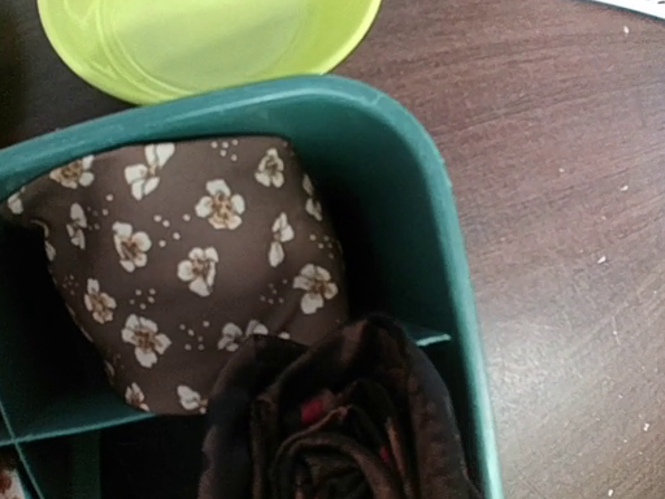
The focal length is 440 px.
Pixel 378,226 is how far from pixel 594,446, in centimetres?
about 21 centimeters

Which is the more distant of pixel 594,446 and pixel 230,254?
pixel 594,446

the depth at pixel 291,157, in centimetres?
about 11 centimeters

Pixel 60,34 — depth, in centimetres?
about 10 centimeters

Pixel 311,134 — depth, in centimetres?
about 11 centimeters

